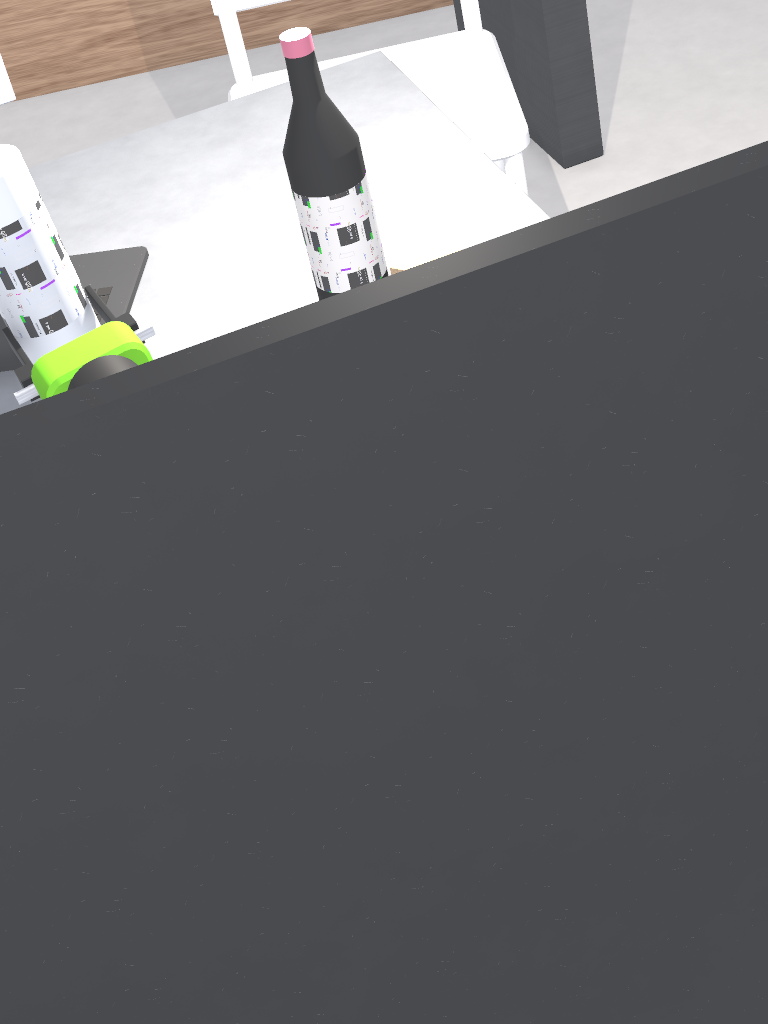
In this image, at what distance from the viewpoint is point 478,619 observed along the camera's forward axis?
0.846 meters

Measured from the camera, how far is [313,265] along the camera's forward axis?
168.6 cm

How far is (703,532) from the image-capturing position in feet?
2.845

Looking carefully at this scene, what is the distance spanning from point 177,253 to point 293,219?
138 millimetres

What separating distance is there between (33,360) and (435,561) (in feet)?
2.539

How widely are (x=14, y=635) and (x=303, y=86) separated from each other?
37.01 inches

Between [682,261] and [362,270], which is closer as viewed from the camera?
[682,261]

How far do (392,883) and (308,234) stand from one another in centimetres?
87.4

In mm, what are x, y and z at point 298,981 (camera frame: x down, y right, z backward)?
(269, -49, -955)

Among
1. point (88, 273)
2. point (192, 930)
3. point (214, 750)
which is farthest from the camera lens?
point (88, 273)

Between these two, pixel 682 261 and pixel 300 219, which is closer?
pixel 682 261

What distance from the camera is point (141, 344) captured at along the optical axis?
4.502 feet

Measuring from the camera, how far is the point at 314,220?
1.639 metres

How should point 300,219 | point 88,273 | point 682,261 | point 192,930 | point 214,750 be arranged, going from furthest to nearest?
point 88,273 > point 300,219 > point 192,930 > point 214,750 > point 682,261

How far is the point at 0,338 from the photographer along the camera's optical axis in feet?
5.645

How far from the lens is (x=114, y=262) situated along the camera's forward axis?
1886mm

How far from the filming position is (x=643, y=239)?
751 millimetres

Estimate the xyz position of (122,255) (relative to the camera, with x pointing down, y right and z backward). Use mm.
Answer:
(-292, -297, -1895)

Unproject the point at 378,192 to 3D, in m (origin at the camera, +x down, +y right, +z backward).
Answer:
(-0.368, -0.006, -1.921)

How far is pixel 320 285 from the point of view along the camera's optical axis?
169.7cm

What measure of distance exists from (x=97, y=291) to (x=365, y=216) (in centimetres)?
35.7

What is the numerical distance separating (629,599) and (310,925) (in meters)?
0.258
